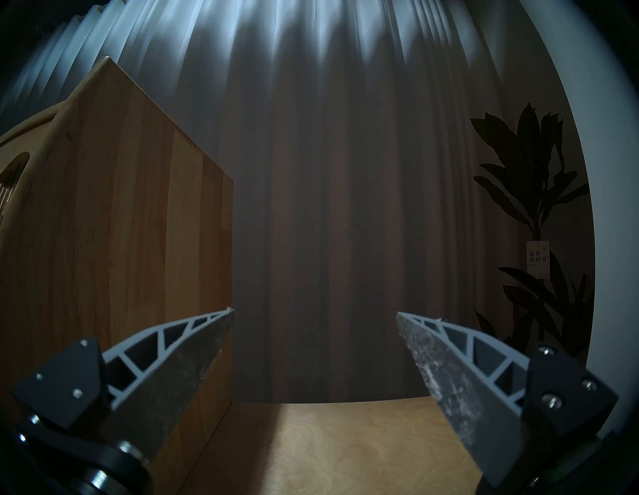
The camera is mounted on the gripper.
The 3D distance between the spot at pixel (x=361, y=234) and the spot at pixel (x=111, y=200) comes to 33.9 inches.
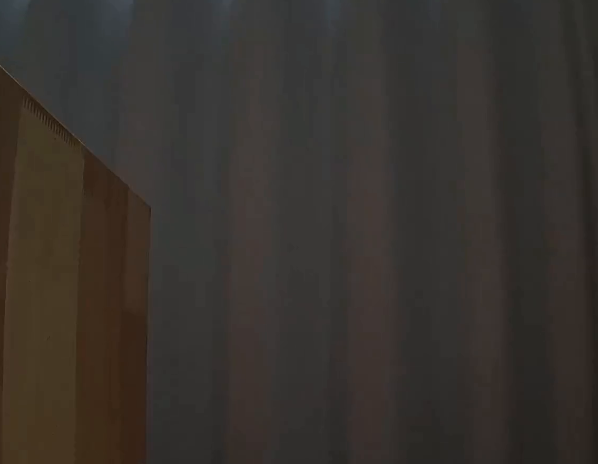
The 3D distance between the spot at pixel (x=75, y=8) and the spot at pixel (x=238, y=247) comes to 26.2 inches.
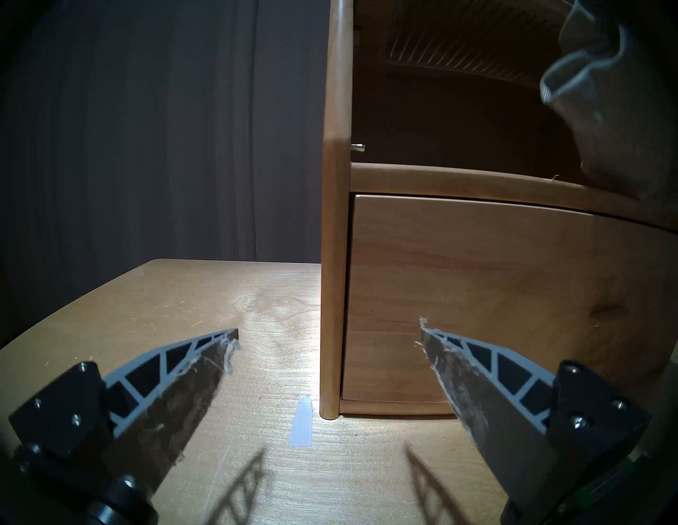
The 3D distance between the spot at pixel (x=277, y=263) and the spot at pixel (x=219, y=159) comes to 17.4 inches.
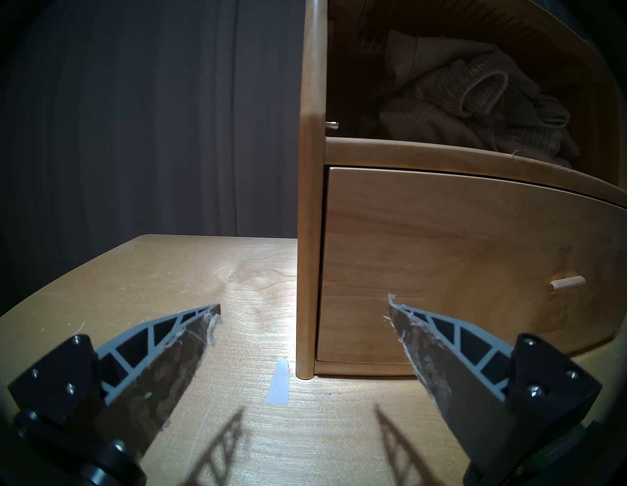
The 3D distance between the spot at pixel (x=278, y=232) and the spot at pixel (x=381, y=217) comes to 25.8 inches.
